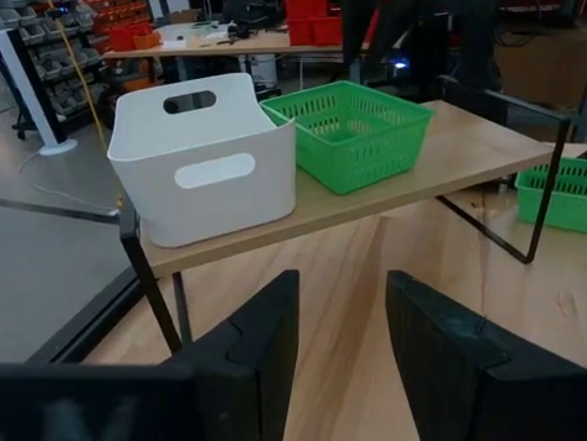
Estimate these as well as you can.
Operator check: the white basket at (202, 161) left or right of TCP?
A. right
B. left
B
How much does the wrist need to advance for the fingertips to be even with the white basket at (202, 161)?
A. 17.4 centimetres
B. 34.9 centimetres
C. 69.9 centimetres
A
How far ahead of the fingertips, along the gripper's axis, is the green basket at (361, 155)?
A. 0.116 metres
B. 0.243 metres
B
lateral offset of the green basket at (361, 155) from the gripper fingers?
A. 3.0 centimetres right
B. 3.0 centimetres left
A
